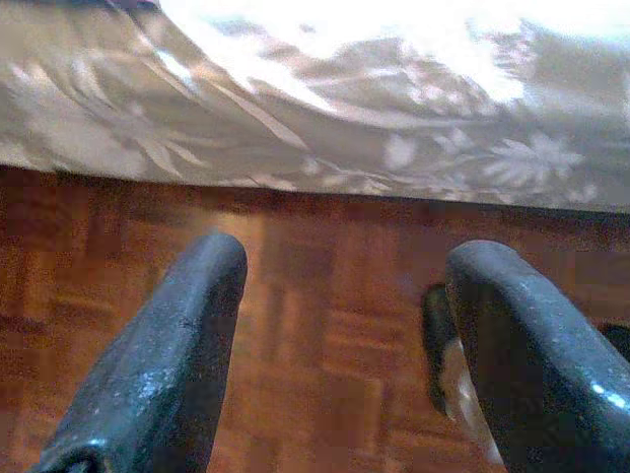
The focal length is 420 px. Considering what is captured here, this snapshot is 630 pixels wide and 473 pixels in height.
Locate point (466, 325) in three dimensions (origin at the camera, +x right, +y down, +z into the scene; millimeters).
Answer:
(35, 21, 94)

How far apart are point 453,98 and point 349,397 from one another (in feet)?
1.78

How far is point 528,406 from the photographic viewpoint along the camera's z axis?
67 millimetres

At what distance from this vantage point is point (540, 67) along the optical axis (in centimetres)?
26.2

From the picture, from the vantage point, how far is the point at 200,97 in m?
0.32

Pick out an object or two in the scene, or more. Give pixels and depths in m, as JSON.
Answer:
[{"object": "wooden floor", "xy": [326, 327], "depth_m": 0.688}]

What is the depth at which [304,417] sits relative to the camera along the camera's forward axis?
2.254ft

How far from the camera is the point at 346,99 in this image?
299mm

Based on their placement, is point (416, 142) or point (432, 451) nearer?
point (416, 142)

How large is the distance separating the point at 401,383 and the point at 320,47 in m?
0.57

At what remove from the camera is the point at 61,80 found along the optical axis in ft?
1.04

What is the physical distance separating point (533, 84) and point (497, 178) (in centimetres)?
13.8

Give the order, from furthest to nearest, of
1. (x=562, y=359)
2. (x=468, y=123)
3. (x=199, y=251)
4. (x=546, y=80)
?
1. (x=468, y=123)
2. (x=546, y=80)
3. (x=199, y=251)
4. (x=562, y=359)

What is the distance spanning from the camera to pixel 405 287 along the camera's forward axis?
0.68 metres

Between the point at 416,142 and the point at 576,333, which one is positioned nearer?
the point at 576,333

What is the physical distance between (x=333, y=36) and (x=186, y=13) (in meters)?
0.10

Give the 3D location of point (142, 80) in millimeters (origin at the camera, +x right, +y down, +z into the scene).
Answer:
(-132, -119, 307)

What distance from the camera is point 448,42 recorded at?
261mm
